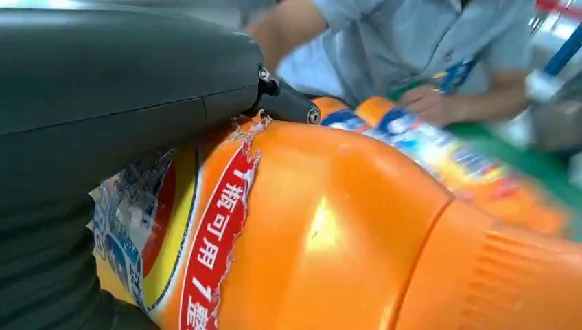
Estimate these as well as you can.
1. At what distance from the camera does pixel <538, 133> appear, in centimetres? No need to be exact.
Close to 55 centimetres.
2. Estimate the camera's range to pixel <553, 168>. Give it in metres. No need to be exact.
Pixel <553, 168> sits about 0.49 metres away.
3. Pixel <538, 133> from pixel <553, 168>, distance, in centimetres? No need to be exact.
Roughly 9 centimetres.
